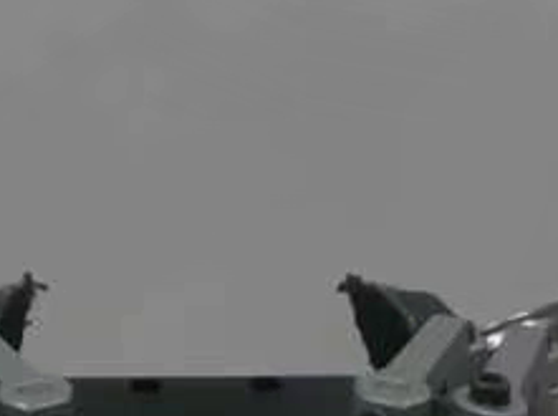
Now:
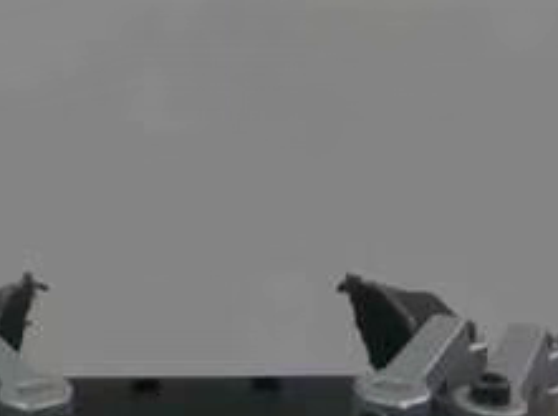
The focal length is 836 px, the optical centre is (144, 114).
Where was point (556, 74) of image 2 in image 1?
[461, 92]
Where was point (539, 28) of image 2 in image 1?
[445, 48]
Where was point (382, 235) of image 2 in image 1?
[292, 247]
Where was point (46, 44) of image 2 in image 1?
out of view
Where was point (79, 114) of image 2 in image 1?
out of view
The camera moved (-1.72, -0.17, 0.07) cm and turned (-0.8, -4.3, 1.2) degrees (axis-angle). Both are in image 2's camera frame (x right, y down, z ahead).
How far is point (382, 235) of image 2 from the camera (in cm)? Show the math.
Same point in image 1: (292, 247)
Lens distortion: small
Without the rotation = (292, 247) rotated by (0.8, 4.3, -1.2) degrees = (360, 233)
Parallax in x = 360 - 382 = -22 px
Pixels from centre = 360 - 144 = 216 px
Depth = (focal length * move right - pixels from centre * move ahead) / parallax = (836 * (-1.72) - 216 * 0.07) / (-22) = (-1437.92 - 15.12) / (-22) = -1453.04 / (-22) = 66.0 cm
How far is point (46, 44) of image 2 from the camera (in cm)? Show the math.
Same point in image 1: out of view, so can't triangulate
Depth by eye ~ 66.8 cm
